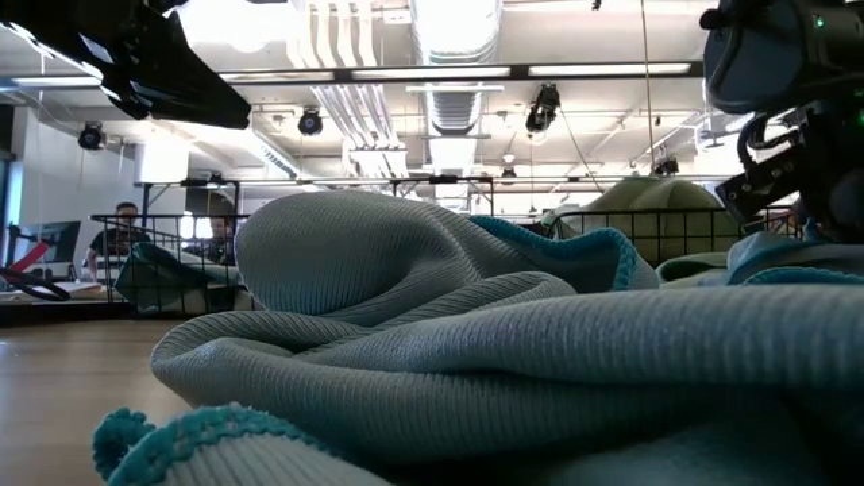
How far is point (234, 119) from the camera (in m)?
0.38
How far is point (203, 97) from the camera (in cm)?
32.7
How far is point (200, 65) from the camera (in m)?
0.32
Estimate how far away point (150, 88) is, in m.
0.31
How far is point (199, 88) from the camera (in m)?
0.32
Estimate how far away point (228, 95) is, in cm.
33.7
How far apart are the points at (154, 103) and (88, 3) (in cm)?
12.1
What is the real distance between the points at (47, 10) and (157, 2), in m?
0.07
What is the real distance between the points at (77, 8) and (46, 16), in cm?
8.0
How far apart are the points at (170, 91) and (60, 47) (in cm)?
8.1
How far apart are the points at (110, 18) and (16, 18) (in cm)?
9.5
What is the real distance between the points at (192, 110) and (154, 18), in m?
0.09
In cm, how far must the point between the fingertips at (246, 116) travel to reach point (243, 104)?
2.4
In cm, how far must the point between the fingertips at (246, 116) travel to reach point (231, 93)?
3.0
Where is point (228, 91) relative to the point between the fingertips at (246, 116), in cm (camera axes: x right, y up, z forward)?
-0.1, 1.1, -3.0
